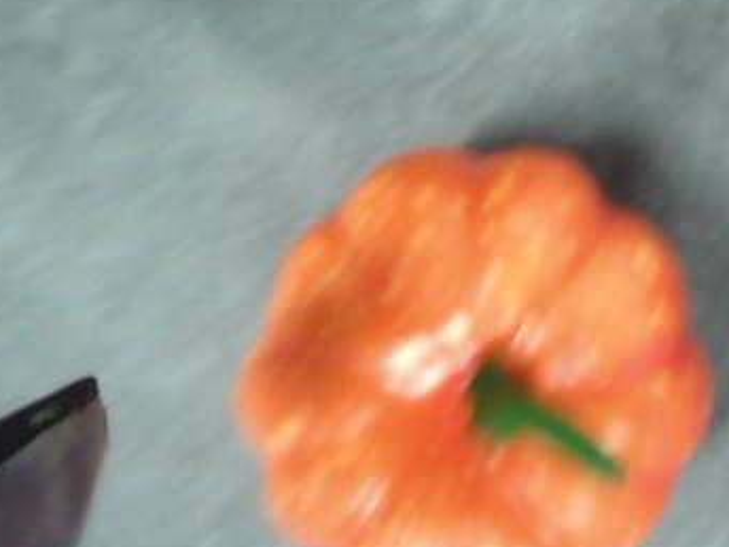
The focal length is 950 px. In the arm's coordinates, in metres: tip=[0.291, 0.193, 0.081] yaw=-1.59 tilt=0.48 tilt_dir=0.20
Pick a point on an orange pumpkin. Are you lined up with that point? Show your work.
Orange pumpkin: pixel (475, 391)
Spot straight below the gripper: (456, 390)
Offset right in the picture: about 0.003 m
Offset up in the picture: about 0.000 m
Picture right, in the arm's axes = (cos(yaw), sin(yaw)) = (cos(-1.59), sin(-1.59)) = (-0.019, -1.000)
Picture up, in the arm's axes = (-sin(yaw), cos(yaw)) = (1.000, -0.019)
Move = offset right * picture right + offset up * picture up = 0.003 * (-0.019, -1.000) + 0.000 * (1.000, -0.019) = (0.000, -0.003) m
Goal = tip + move = (0.291, 0.193) + (0.000, -0.003) = (0.291, 0.190) m
Distance to move = sqrt(0.000^2 + (-0.003)^2) = 0.003 m
Lined up (within 0.02 m)? 0.003 < 0.02, so yes
